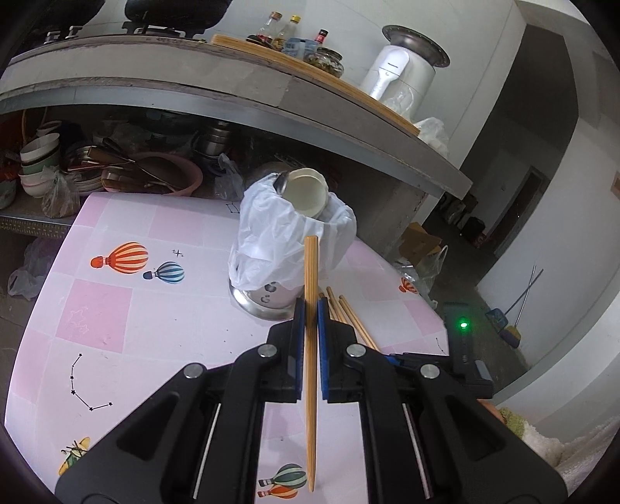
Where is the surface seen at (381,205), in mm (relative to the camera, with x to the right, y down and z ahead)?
(189, -113, 622)

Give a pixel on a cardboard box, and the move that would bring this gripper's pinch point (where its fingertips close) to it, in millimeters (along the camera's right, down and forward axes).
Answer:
[421,241], offset (552, -62, 980)

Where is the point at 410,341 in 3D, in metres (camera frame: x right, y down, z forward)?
(0.186, 0.178, 0.395)

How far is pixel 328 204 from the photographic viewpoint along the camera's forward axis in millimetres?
305

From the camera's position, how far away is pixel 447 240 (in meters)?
3.068

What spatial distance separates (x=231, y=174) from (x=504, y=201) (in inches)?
189.26

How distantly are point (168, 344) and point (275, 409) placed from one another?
0.462ft

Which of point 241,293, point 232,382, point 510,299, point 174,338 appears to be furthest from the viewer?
point 510,299

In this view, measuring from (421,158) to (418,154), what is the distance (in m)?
0.018

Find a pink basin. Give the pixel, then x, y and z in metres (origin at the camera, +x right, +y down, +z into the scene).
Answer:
(195, 174), at (-0.312, -0.194, 0.567)

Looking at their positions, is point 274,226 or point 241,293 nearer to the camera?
point 274,226

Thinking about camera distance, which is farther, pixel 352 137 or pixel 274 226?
pixel 352 137

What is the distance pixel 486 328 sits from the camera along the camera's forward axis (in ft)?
5.388

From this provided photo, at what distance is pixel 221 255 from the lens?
1.202 feet

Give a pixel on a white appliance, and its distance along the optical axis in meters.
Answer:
(403,74), 0.586 meters

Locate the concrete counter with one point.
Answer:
(155, 66)

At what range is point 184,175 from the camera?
551mm

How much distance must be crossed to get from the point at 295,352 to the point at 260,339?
0.227 meters

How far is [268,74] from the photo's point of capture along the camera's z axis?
0.888 ft

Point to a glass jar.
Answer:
(328, 63)

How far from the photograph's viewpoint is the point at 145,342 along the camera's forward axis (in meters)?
0.204

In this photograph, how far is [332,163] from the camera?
0.854 meters
